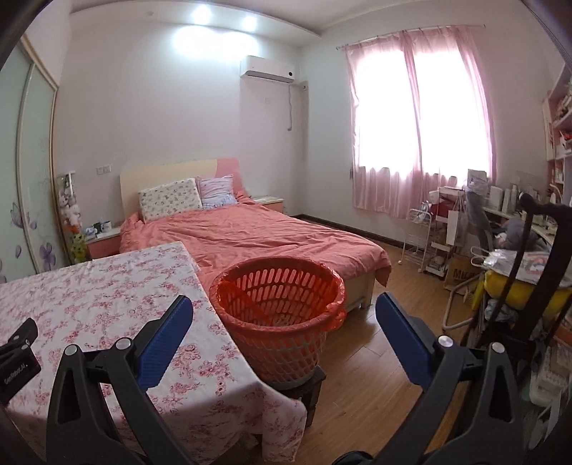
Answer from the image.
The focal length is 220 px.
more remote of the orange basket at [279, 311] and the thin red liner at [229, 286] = the orange basket
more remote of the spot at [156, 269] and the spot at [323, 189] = the spot at [323, 189]
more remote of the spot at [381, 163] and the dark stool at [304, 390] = the spot at [381, 163]
